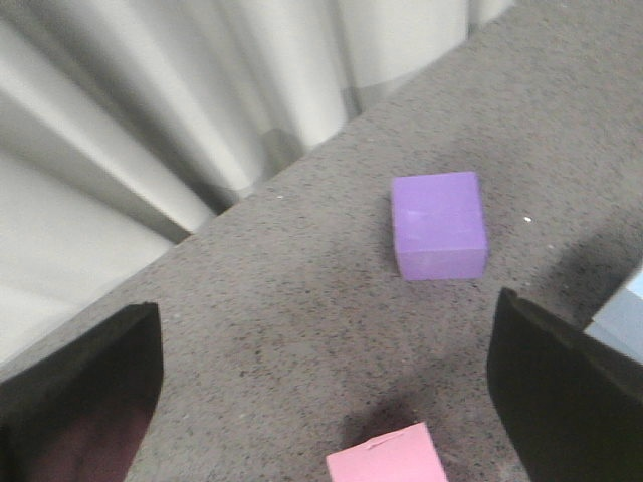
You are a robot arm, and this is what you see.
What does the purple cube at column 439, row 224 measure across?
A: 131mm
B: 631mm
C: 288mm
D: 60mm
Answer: D
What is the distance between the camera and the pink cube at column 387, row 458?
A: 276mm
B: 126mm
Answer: A
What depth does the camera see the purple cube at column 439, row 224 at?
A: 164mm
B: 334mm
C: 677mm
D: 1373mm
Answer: B
